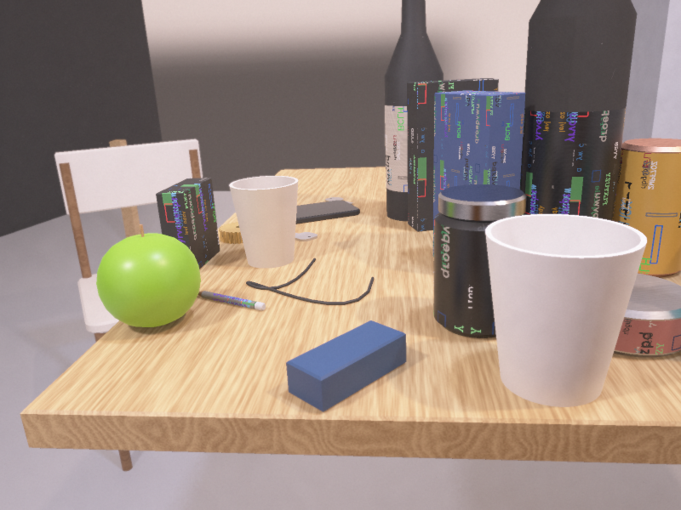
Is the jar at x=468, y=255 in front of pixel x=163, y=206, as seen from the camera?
yep
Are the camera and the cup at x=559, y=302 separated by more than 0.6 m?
nope
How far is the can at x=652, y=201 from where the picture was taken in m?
approximately 0.501 m
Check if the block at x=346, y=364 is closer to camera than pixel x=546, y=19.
yep
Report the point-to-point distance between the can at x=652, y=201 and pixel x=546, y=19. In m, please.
approximately 0.186 m
